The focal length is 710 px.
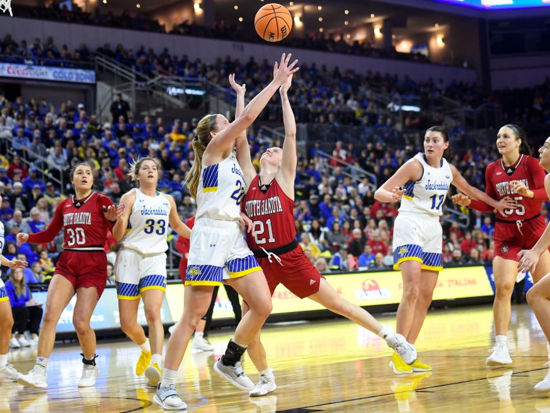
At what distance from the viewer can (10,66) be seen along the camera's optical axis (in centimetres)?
2256

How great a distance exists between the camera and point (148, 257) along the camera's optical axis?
699 cm

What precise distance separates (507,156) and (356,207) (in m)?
13.1

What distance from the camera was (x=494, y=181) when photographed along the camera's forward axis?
7307 mm

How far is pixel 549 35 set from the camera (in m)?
37.5

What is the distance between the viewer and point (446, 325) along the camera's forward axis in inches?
483

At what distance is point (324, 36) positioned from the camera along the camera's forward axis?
35.7 meters

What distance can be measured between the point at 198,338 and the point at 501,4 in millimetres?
31472

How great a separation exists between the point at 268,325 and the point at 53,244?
4.88 meters

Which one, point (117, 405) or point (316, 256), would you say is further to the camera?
point (316, 256)

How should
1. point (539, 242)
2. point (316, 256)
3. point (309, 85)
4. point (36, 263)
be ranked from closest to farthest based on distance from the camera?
point (539, 242)
point (36, 263)
point (316, 256)
point (309, 85)

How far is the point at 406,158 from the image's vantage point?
2546cm

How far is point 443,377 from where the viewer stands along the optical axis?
614 cm

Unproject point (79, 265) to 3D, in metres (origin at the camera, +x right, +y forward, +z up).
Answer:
(-1.92, 6.97, -0.58)

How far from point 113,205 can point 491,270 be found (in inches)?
496

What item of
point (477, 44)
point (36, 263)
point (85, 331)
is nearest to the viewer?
point (85, 331)

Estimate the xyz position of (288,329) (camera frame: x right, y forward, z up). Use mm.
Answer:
(249, 13334, -2314)

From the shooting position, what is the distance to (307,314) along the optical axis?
1478 cm

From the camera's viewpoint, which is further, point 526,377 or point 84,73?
point 84,73

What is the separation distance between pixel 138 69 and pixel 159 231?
1958 cm

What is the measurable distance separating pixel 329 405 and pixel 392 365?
1.72 metres

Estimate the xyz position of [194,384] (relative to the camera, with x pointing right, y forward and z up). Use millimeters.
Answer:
(-758, 6716, -1683)

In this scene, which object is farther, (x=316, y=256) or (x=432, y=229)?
(x=316, y=256)
